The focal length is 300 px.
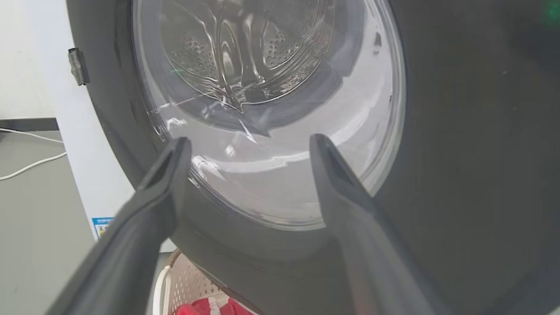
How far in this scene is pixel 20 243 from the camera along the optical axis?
0.652 meters

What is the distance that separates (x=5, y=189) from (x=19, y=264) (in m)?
0.293

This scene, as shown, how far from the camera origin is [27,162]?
34.21 inches

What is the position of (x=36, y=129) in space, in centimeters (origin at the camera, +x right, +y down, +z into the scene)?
(-86.4, -9.7, 99.5)

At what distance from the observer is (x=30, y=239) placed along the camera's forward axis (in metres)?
0.661

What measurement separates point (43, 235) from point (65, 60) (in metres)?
0.507

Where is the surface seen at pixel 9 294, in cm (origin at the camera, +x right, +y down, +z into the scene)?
(-52.4, 26.8, 55.9)

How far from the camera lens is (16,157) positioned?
88.2 cm

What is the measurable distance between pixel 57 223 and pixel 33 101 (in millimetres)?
512

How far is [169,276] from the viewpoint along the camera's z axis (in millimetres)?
475

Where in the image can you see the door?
(485, 97)

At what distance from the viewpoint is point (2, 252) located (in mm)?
629

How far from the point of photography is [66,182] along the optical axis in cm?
81.8

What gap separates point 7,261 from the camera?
2.009ft
